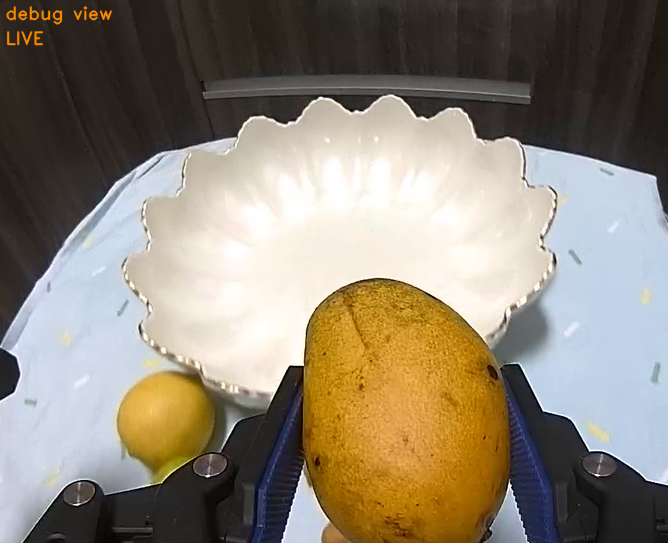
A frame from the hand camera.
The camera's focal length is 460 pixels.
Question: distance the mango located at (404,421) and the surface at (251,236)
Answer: approximately 305 mm

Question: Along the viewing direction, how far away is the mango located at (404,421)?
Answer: approximately 86 mm

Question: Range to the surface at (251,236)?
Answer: approximately 374 mm

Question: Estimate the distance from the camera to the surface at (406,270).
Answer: approximately 327 mm

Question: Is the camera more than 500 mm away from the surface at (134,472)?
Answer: no

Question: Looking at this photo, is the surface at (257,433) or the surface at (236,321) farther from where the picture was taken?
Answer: the surface at (236,321)

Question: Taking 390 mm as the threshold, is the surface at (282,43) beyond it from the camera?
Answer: yes

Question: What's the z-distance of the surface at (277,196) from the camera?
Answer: approximately 390 mm

